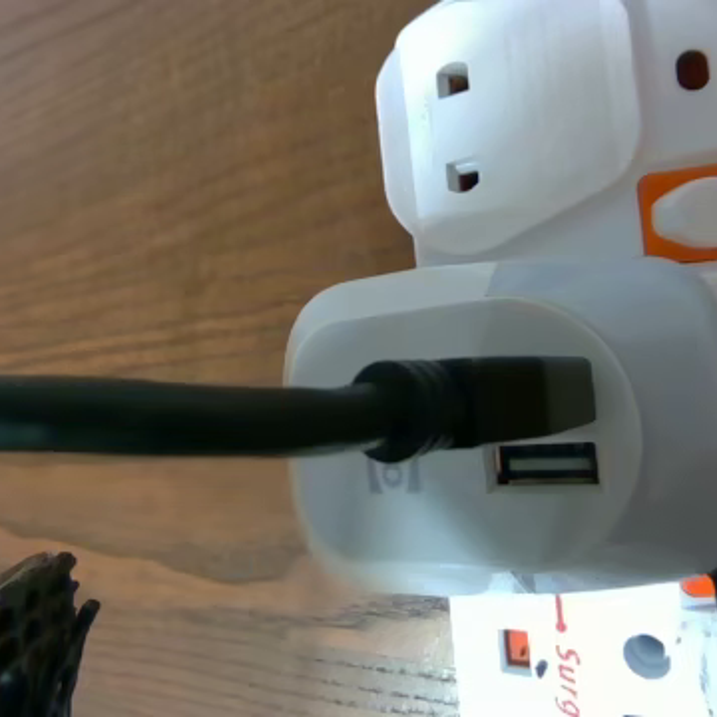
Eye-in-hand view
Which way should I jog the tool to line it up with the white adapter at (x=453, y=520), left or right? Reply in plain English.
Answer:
Hmm, right.
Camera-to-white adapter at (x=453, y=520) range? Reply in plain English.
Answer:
Close to 89 mm.
